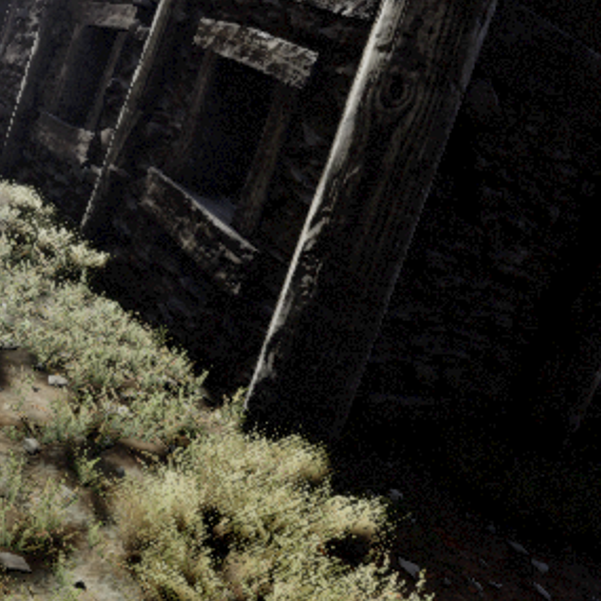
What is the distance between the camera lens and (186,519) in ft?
7.97

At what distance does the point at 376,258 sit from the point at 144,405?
138 centimetres

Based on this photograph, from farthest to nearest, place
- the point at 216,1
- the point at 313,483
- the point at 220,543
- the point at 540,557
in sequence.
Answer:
1. the point at 216,1
2. the point at 540,557
3. the point at 313,483
4. the point at 220,543

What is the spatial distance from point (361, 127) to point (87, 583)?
235 centimetres

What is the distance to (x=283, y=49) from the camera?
3911 millimetres

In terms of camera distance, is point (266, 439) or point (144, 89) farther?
point (144, 89)

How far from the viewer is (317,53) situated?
371cm

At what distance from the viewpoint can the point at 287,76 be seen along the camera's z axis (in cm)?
383

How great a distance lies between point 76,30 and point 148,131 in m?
2.20

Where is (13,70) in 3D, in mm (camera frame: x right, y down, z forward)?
(-3397, -2710, 7498)

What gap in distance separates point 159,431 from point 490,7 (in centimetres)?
259

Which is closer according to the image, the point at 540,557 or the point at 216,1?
the point at 540,557

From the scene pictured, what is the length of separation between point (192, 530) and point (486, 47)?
2.97 m

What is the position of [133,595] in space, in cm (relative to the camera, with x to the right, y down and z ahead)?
(-55, 96, 220)

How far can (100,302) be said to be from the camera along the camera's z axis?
14.8ft

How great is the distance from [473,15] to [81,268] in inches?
124

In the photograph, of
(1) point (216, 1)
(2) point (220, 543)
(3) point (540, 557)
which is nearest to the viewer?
(2) point (220, 543)

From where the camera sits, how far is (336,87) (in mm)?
3654

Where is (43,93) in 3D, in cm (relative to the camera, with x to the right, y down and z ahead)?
(-271, -216, 670)

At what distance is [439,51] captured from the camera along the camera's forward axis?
3.24m

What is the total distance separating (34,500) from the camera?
224 cm

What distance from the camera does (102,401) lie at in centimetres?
311
